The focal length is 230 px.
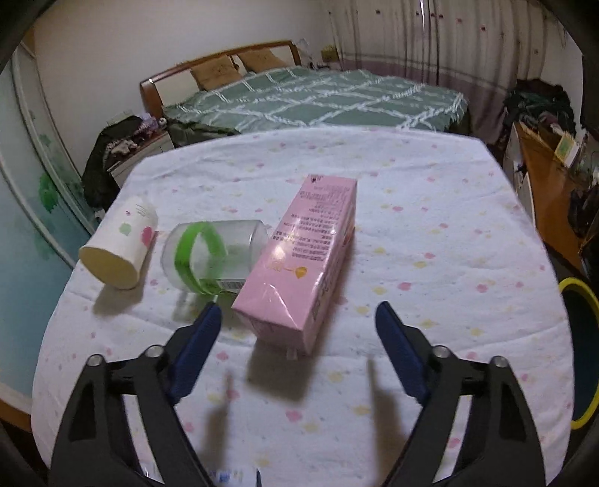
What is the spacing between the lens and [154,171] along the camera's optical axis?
13.21 inches

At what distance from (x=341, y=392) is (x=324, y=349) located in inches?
1.23

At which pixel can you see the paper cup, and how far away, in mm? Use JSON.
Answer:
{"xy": [120, 244], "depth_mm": 162}

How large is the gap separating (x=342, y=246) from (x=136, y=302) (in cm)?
19.2

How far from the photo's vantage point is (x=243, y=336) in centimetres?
14.8

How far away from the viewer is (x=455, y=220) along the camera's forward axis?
189 millimetres

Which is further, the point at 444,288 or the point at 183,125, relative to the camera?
the point at 183,125

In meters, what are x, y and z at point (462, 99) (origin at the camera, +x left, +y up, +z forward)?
(-1.304, 1.148, 1.170)

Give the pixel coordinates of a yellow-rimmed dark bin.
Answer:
(580, 352)

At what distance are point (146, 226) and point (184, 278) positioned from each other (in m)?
0.103

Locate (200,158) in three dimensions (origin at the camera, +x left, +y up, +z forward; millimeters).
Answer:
(150, 136, 319)

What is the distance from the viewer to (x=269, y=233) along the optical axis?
209 mm

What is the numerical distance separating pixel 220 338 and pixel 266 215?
0.415ft

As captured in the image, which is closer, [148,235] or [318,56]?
[148,235]

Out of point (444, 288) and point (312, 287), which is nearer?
point (312, 287)

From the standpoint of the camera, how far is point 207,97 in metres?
1.532

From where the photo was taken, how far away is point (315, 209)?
149 millimetres

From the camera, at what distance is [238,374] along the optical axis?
0.429 feet

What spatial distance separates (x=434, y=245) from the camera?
17.5 cm

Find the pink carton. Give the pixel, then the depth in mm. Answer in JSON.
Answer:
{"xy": [301, 255], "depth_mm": 126}
